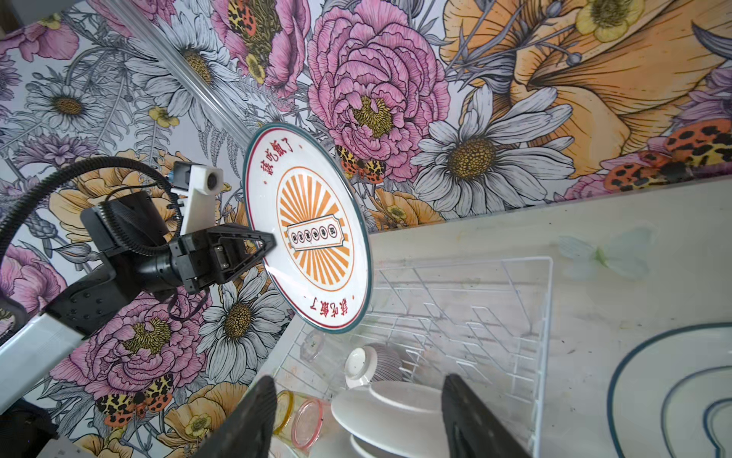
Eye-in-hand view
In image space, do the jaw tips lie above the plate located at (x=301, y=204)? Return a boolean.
false
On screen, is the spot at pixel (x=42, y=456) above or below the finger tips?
below
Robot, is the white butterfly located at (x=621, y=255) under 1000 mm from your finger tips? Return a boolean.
true
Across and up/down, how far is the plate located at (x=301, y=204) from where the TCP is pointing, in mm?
left by 55 mm; up by 3 mm
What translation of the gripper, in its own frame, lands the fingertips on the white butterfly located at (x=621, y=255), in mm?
right by 364 mm; down by 84 mm; forward by 241 mm
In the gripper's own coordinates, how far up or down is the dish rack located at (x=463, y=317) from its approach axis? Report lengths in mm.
down by 224 mm
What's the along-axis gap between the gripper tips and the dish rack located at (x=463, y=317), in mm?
~282 mm
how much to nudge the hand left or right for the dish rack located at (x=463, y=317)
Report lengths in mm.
right by 188 mm
